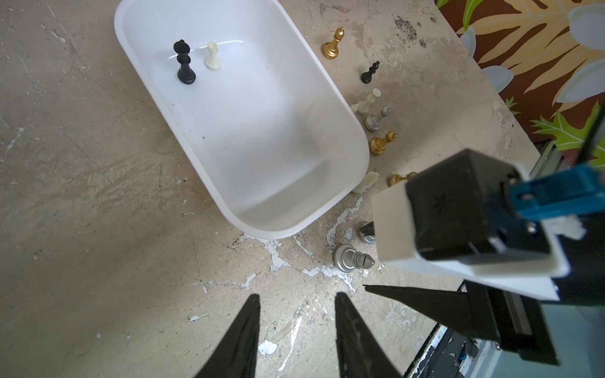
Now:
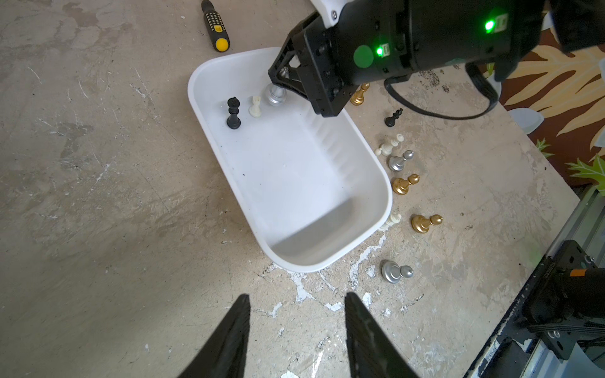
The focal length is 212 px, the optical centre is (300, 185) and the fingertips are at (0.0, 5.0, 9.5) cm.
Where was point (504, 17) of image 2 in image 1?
out of view
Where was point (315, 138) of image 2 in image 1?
[285, 93]
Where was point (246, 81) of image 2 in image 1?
[195, 20]
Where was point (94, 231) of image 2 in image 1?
[12, 211]
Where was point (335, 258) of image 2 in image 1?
[311, 220]
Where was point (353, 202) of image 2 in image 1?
[329, 164]
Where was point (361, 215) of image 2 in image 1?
[337, 175]
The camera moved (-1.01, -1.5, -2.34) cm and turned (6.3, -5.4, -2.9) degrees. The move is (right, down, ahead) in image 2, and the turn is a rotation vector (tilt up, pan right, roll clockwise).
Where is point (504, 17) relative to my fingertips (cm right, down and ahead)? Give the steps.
Match in image 1: out of view, so can't triangulate
Depth by eye ~ 10.6 cm
Right of the camera ~ 10.3 cm
Down from the camera ~ -7.9 cm
From the fingertips = (right, down, depth) - fingertips = (10.3, -7.9, 10.6) - (0.0, 5.0, 9.5) = (10.3, -12.9, 1.1) cm
Would the fingertips close on that exact spot? no
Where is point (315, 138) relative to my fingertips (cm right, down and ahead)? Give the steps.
Match in image 1: (285, 93)
Lens distortion: small, but non-square pixels can throw off triangulation
Depth by eye ~ 31.3 cm
Right of the camera ~ 2.3 cm
Down from the camera ~ -6.6 cm
From the fingertips = (right, down, depth) - fingertips = (2.3, -6.6, 31.3) - (0.0, 5.0, 9.5) = (2.3, -11.6, 21.8) cm
Would the fingertips close on that exact spot? no
